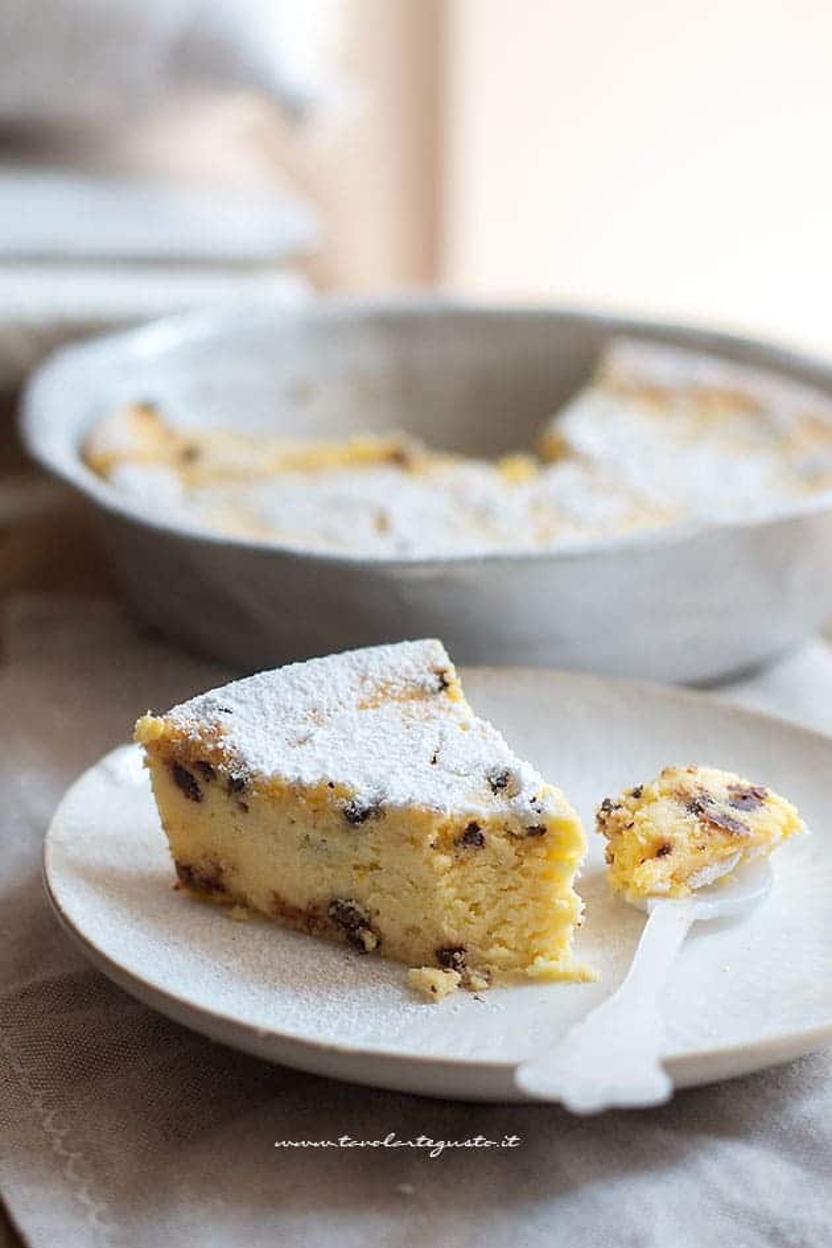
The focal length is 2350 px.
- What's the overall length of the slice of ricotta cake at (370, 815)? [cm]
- around 10.0 cm
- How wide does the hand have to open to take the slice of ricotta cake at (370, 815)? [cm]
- Maybe 6.6 cm.
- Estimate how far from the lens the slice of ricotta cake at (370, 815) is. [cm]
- Close to 48.4 cm.
